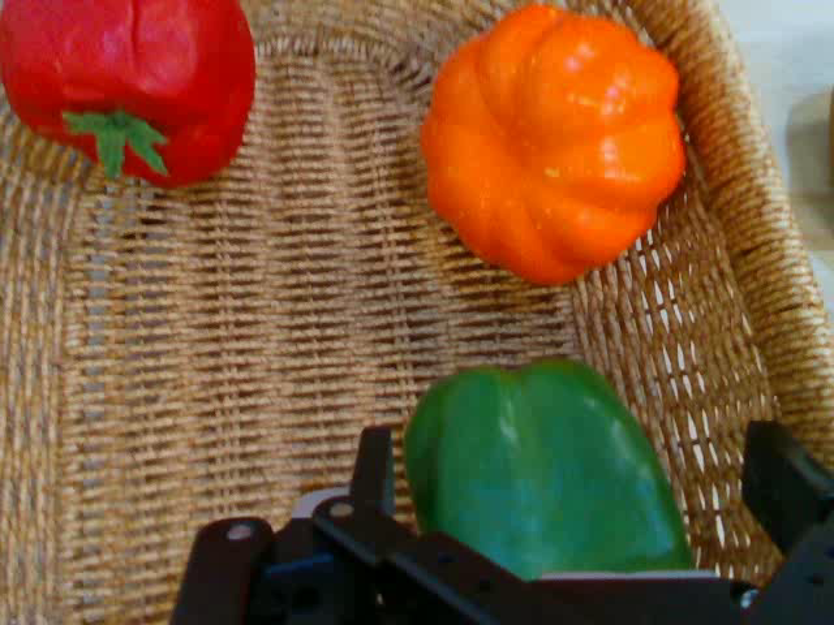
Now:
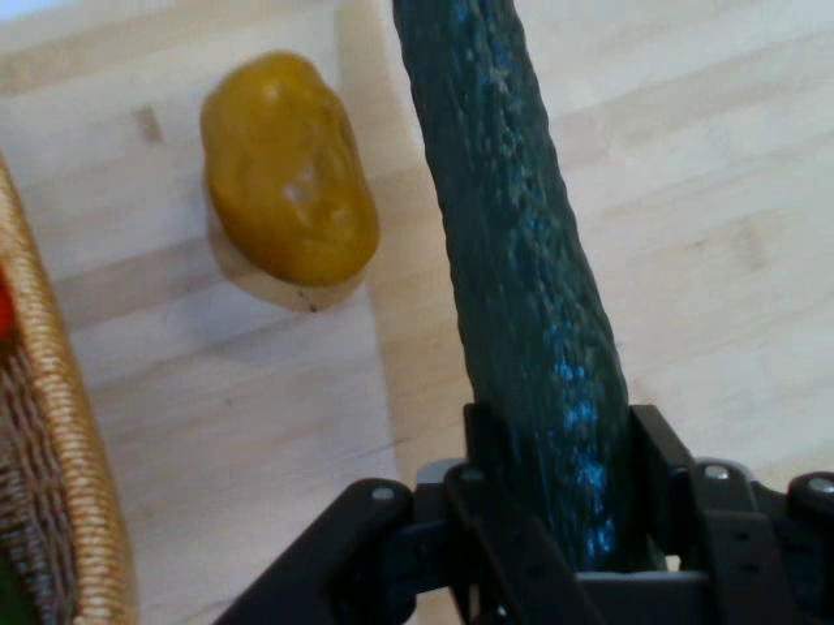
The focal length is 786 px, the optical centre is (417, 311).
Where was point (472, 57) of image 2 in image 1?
out of view
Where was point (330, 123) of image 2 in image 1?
out of view
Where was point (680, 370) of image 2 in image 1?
out of view
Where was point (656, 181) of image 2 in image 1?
out of view
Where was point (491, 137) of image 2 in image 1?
out of view
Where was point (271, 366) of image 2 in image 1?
out of view
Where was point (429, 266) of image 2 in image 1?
out of view
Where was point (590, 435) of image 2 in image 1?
out of view
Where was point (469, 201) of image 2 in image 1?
out of view
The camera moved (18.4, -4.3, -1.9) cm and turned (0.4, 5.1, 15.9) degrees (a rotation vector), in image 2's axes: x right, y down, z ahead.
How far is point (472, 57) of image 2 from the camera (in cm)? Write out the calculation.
Same point in image 1: out of view, so can't triangulate
Depth ~ 18.7 cm
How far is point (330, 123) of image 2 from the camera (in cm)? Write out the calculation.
Same point in image 1: out of view, so can't triangulate
Depth ~ 29.1 cm
